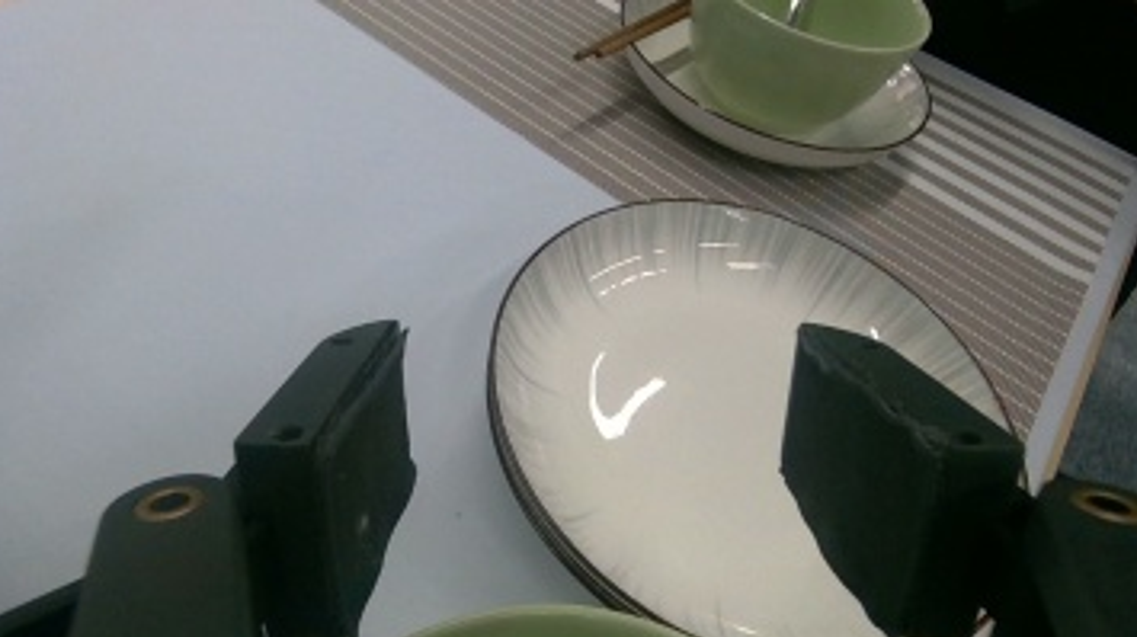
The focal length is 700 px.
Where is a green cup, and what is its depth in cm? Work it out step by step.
Location: (786, 75)
Opposite edges: (696, 67), (901, 67)
Size in the image = 901 − 696 = 205 px
Real size ≈ 9.9 cm
Depth = focal length × real size ÷ size in the image = 700 × 9.9 ÷ 205 = 33.8 cm
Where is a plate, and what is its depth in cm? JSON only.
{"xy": [661, 302], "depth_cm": 27.6}
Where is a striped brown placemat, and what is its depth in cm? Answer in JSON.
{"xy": [981, 212], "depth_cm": 38.3}
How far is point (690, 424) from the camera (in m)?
0.250
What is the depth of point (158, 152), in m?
0.298
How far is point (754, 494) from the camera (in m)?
0.238
